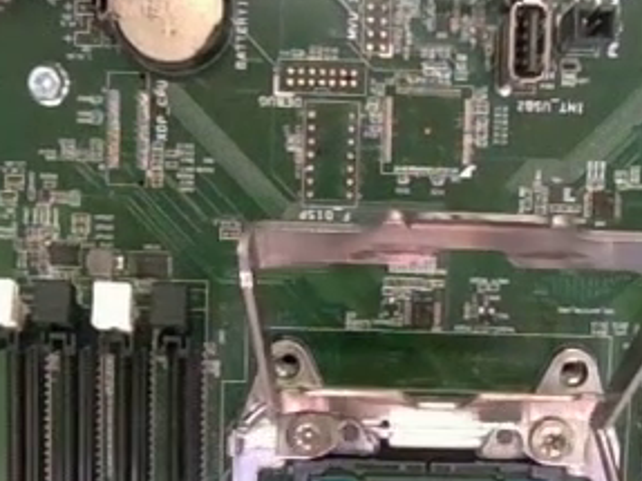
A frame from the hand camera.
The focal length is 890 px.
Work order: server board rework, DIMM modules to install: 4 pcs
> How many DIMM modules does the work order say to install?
The work order says to install 4 pcs.
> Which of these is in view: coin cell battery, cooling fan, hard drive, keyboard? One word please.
Battery
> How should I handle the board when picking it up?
By the edges, with static protection.
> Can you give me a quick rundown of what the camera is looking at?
It's a close view of a green circuit board, with a metal-framed CPU socket at the bottom and its metal lever bar raised across the middle. Memory slots with black and white latches sit at the lower left. A coin cell battery is at the top left, and there are pin headers and a USB port along the top.
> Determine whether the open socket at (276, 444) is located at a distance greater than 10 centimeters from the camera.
Yes.
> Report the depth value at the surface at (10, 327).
16.0 centimeters.
